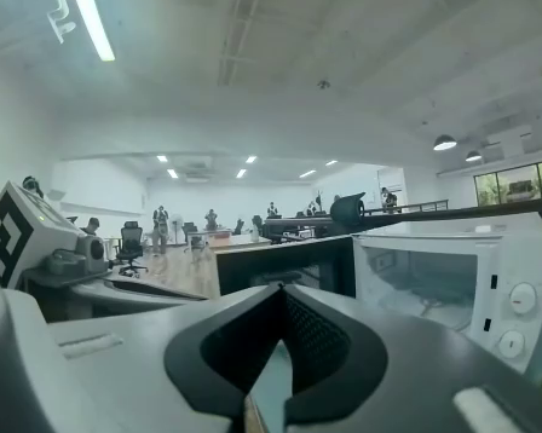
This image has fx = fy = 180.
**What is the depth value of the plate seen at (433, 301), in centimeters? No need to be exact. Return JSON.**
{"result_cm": 36}

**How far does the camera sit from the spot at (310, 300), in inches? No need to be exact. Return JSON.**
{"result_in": 3}

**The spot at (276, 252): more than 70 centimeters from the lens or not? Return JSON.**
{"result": false}

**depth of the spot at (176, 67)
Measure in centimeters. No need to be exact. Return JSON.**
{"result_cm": 191}

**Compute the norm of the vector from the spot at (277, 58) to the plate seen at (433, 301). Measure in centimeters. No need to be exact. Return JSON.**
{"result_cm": 293}

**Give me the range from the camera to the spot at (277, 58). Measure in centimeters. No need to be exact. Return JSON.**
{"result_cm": 199}

